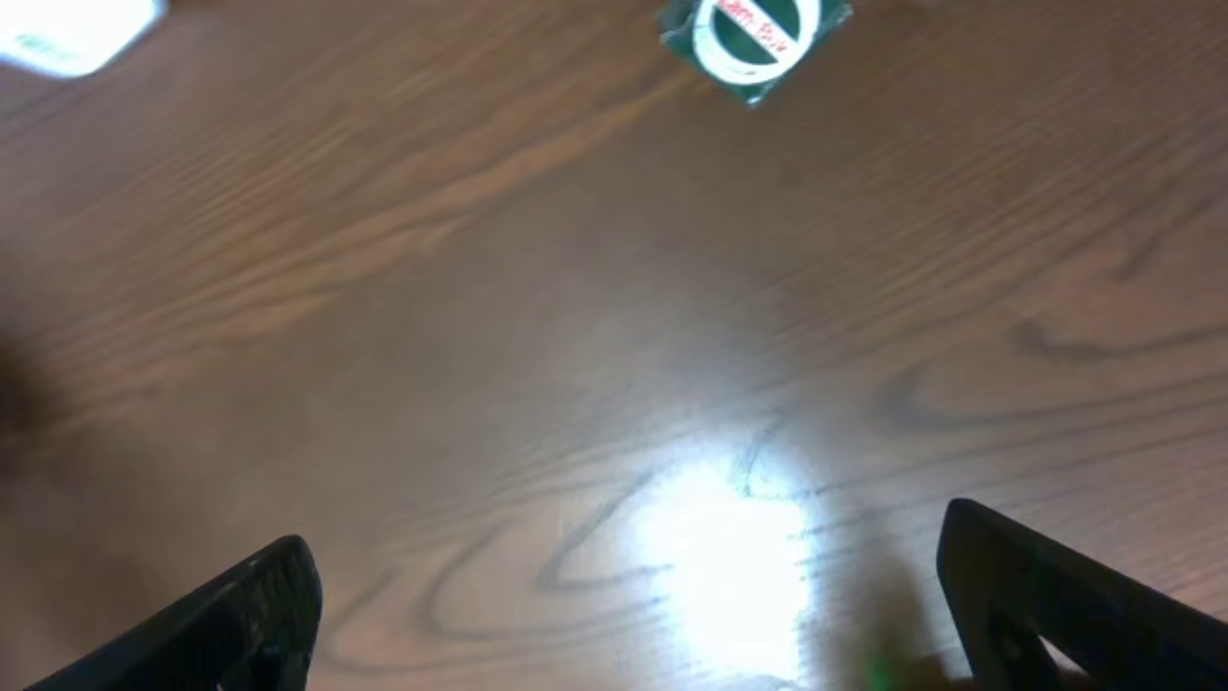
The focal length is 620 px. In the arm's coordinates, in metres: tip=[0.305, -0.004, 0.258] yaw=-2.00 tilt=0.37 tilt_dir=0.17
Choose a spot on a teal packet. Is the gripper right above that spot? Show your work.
Teal packet: pixel (749, 39)
Going straight down, the gripper lands at: (709, 346)
Error right in the image ≈ 0.017 m
Error up in the image ≈ 0.151 m
Image right, in the arm's axes = (cos(yaw), sin(yaw)) = (cos(-2.00), sin(-2.00)) = (-0.416, -0.909)
Image up, in the arm's axes = (-sin(yaw), cos(yaw)) = (0.909, -0.416)
Move = error right * image right + error up * image up = 0.017 * (-0.416, -0.909) + 0.151 * (0.909, -0.416) = (0.130, -0.078) m
New position = tip + move = (0.305, -0.004) + (0.130, -0.078) = (0.435, -0.082) m
Length of the move = sqrt(0.130^2 + (-0.078)^2) = 0.152 m
Lined up (within 0.02 m)? 0.152 >= 0.02, so no
